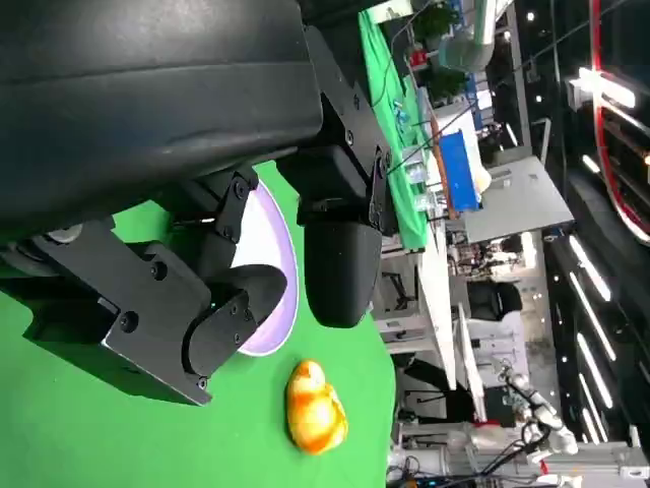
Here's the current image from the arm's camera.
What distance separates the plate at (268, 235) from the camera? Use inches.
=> The depth of the plate at (268, 235) is 18.3 in.
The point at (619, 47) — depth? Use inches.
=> The point at (619, 47) lies at roughly 152.5 in from the camera.
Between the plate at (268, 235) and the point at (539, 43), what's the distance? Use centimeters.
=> The vector from the plate at (268, 235) to the point at (539, 43) has a length of 510.8 cm.
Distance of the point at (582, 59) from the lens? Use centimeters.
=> The z-distance from the camera to the point at (582, 59) is 437.0 cm.
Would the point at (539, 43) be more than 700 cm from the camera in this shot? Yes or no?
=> no
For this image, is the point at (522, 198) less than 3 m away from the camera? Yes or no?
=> yes
